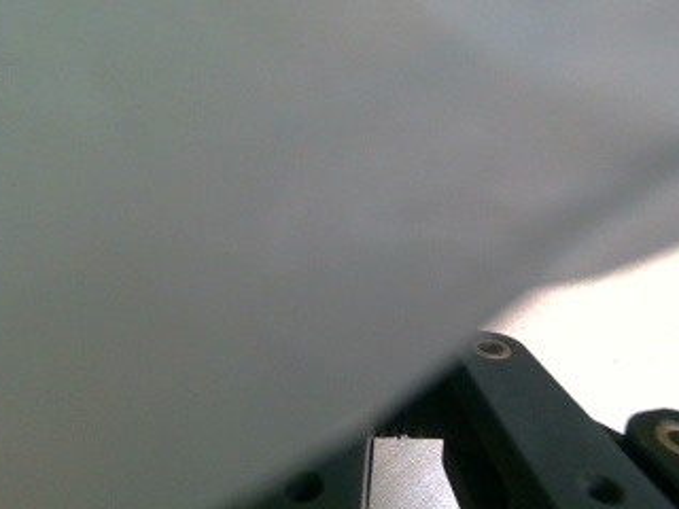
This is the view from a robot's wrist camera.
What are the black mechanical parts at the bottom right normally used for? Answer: Gripping and holding things
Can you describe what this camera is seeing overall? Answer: A blurry, smooth grey surface very close to the camera fills most of the view. Black mechanical parts with round holes show at the bottom right, and a very bright, pale area lies beyond them.
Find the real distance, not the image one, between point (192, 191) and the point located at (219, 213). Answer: That's roughly 1.3 cm.
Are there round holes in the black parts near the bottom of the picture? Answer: Yes, there are.
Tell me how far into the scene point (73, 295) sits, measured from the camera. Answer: Around 11.7 cm.
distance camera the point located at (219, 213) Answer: Maybe 13.7 cm.
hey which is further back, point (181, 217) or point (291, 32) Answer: Farther: point (291, 32)
